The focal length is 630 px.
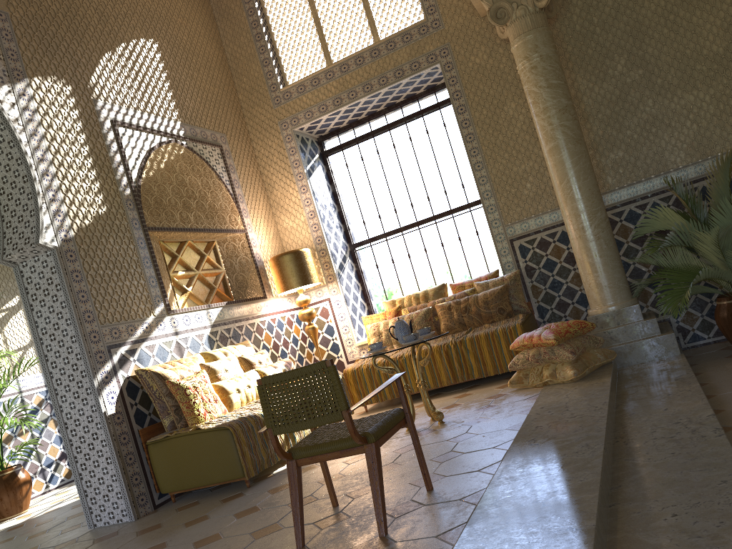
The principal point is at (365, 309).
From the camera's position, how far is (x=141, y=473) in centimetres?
714

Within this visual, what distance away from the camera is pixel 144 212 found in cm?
838

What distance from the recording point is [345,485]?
225 inches

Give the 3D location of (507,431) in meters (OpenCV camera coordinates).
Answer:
(1.33, 1.14, 5.94)

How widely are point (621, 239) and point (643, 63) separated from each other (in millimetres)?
2500

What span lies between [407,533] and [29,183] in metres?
5.62

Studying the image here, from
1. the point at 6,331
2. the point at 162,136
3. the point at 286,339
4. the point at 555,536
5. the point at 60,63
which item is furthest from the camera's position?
the point at 6,331

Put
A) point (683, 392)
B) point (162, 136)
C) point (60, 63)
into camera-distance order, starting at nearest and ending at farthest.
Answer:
point (683, 392)
point (60, 63)
point (162, 136)

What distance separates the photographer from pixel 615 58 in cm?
915

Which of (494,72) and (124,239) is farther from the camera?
(494,72)

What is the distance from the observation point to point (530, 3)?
8.66 m

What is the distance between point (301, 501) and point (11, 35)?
633 centimetres

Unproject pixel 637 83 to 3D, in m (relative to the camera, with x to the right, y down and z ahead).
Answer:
(3.90, -3.24, 9.08)

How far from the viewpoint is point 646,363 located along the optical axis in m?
8.12

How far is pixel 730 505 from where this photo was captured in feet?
11.5

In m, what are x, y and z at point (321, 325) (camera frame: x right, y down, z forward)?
(-0.80, 0.28, 11.39)

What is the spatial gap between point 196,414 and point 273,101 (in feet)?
21.2

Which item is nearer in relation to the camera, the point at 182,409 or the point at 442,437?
the point at 442,437

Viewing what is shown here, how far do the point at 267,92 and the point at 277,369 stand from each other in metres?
5.37

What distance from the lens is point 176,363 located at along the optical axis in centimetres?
783

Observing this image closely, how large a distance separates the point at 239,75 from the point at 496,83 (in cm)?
471

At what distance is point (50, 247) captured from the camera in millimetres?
6843

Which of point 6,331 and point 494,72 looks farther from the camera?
point 6,331
